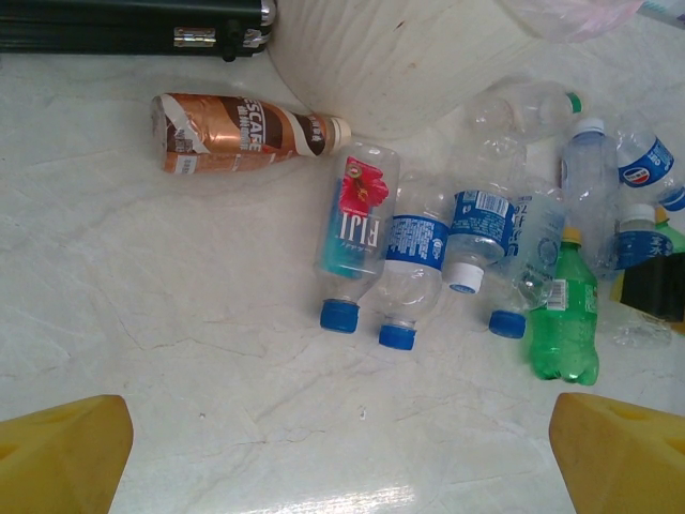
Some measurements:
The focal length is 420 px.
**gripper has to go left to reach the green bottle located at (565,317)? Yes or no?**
No

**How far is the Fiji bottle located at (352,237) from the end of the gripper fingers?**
25.2 centimeters

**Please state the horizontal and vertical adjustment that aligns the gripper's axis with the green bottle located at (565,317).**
Right: 22.6 centimeters, down: 16.0 centimeters

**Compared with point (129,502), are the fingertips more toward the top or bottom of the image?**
Top

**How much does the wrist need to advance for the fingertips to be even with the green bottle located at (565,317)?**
27.5 centimeters

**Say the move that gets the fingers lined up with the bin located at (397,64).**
Right: 4.4 centimeters, up: 6.5 centimeters

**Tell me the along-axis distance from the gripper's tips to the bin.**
26.1 centimeters

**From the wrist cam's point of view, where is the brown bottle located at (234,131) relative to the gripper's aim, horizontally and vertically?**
Left: 7.6 centimeters, up: 2.1 centimeters

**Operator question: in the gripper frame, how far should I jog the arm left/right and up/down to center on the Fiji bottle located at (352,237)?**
Right: 1.3 centimeters, down: 6.1 centimeters

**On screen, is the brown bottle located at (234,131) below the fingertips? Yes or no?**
No

